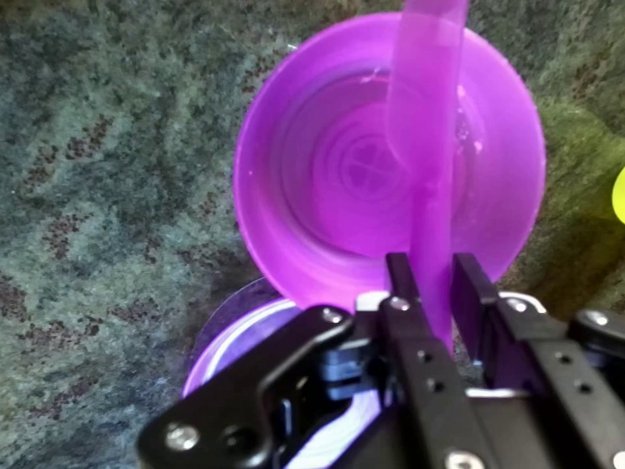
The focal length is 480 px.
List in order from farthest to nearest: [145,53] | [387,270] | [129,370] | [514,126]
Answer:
1. [129,370]
2. [145,53]
3. [514,126]
4. [387,270]

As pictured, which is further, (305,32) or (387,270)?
(305,32)

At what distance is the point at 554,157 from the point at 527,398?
0.28 m

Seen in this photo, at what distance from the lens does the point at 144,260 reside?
310 millimetres

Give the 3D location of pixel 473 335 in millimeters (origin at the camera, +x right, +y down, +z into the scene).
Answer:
(46, 29, 135)

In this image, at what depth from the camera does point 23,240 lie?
0.30m

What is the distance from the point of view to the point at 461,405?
8.0 centimetres

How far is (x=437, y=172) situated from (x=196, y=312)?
0.720 ft

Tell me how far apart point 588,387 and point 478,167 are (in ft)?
0.42

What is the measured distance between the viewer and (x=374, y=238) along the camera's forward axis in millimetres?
228

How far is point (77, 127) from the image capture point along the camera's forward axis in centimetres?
28.1

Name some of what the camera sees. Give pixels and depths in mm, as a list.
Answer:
- bowl (286, 188): 207 mm

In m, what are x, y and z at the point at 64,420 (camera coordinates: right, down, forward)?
(-0.169, 0.128, 0.338)

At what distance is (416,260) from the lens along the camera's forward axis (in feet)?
0.53

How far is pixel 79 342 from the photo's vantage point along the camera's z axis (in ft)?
1.06

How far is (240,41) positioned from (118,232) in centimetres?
13.7

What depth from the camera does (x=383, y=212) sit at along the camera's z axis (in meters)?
0.22

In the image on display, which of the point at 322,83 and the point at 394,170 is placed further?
the point at 394,170
